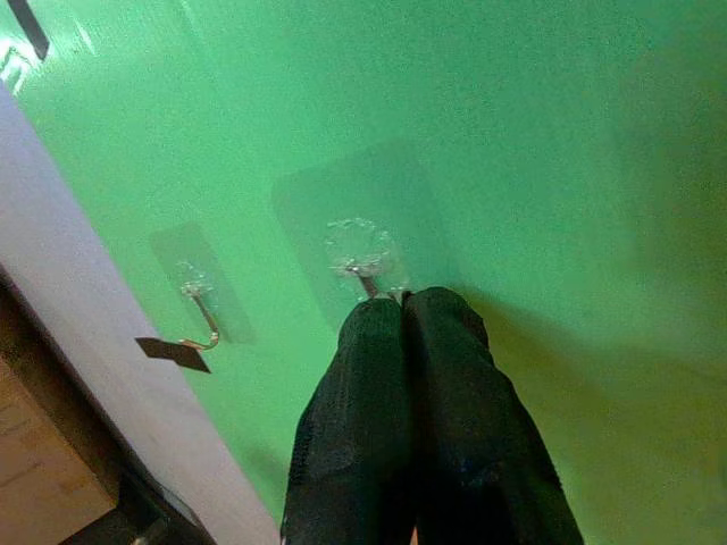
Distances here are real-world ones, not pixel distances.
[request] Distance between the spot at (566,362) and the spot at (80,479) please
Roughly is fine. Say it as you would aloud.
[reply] twenty-seven inches
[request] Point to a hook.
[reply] (361,265)
